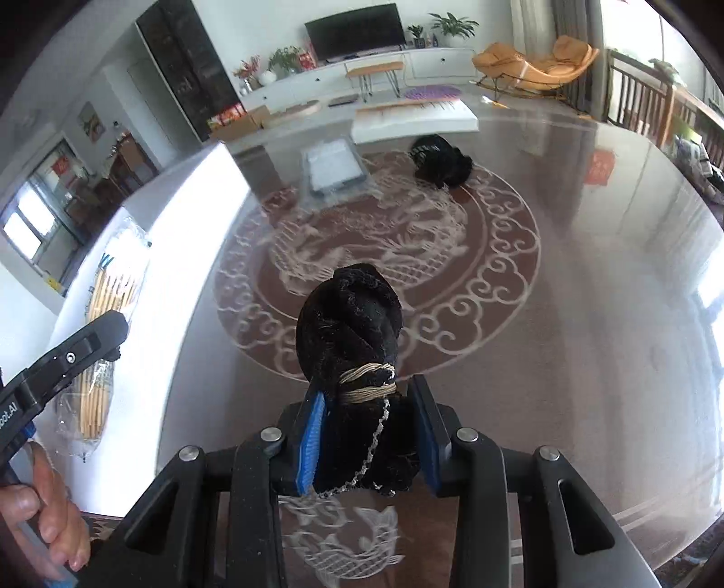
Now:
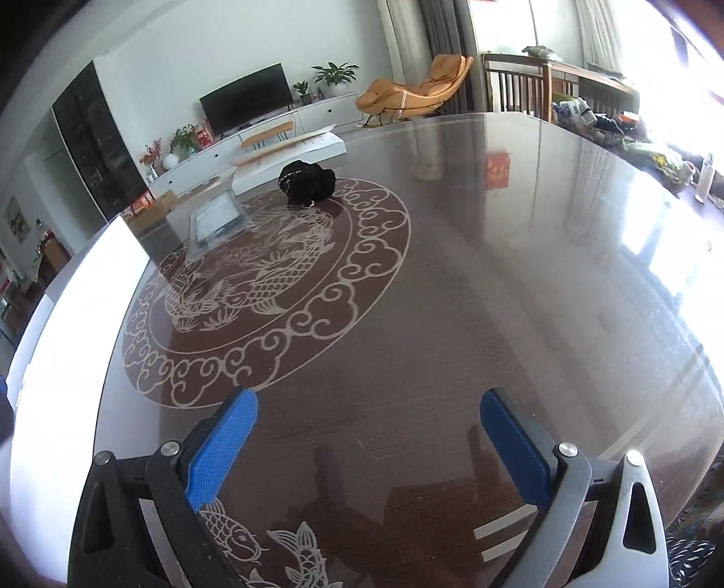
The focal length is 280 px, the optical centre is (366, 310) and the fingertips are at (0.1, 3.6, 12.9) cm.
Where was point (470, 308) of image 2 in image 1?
[569, 368]
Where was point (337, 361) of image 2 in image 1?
[455, 381]
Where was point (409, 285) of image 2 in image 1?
[529, 322]
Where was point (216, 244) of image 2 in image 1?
[334, 201]
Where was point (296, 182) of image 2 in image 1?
[432, 159]
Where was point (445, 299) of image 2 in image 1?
[553, 348]
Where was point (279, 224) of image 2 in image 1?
[408, 199]
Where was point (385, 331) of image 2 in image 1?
[500, 363]
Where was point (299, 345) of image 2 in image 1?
[422, 351]
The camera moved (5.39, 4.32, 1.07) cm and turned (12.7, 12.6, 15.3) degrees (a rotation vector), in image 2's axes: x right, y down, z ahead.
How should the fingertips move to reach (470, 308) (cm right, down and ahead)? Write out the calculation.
Same point in image 1: (569, 368)
Lens distortion: noticeable, but triangulation still works here
With the camera's turn undone = (569, 368) rotated by (-12.7, -12.6, -15.3) degrees = (509, 379)
Parallax in y = 379 - 308 = 71 px
Pixels from centre = 379 - 310 = 69 px
Depth = (focal length * move down - pixels from centre * move ahead) / parallax = (280 * 4.32 - 69 * 1.07) / 71 = (1209.6 - 73.83) / 71 = 1135.77 / 71 = 16.0 cm
Right of the camera: about 6.3 cm
Down from the camera: about -0.1 cm
From the fingertips = (right, down, depth) - fingertips = (6.3, -0.1, 16.0) - (0.1, 3.6, 12.9) = (6.2, -3.7, 3.1) cm
Would closing now pinch that exact spot? no
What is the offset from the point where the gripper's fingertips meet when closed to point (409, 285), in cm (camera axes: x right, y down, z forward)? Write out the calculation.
Same point in image 1: (529, 322)
Lens distortion: noticeable, but triangulation still works here
With the camera's turn undone = (529, 322) rotated by (-12.7, -12.6, -15.3) degrees = (463, 348)
Parallax in y = 348 - 285 = 63 px
Pixels from centre = 348 - 310 = 38 px
Depth = (focal length * move down - pixels from centre * move ahead) / parallax = (280 * 4.32 - 38 * 1.07) / 63 = (1209.6 - 40.66) / 63 = 1168.94 / 63 = 18.6 cm
Right of the camera = (x - centre x) * depth / focal length = (409 - 366) * 18.6 / 280 = 2.9 cm
Down from the camera = (y - centre y) * depth / focal length = (285 - 310) * 18.6 / 280 = -1.7 cm
From the fingertips = (right, down, depth) - fingertips = (2.9, -1.7, 18.6) - (0.1, 3.6, 12.9) = (2.8, -5.3, 5.7) cm
Would closing now pinch that exact spot? no
